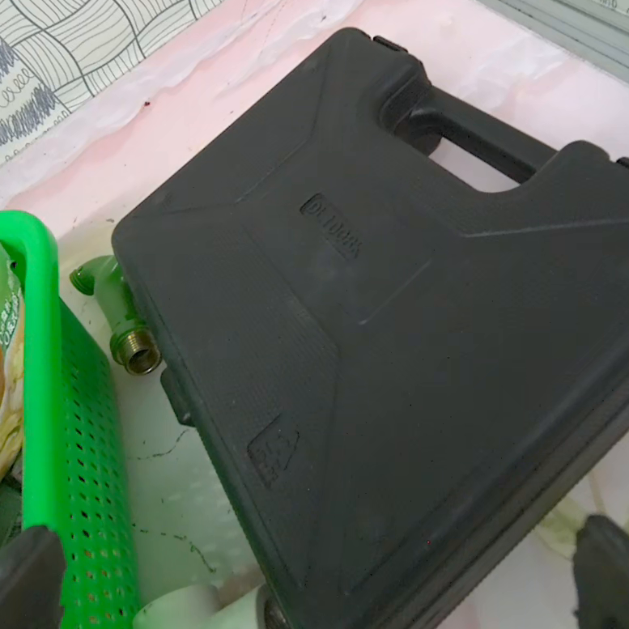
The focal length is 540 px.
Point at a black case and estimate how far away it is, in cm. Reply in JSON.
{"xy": [417, 337], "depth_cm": 19.2}
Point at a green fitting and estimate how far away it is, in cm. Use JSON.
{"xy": [99, 277], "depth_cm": 35.8}
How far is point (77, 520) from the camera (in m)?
0.193
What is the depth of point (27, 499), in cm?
17.6
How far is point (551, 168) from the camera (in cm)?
21.0
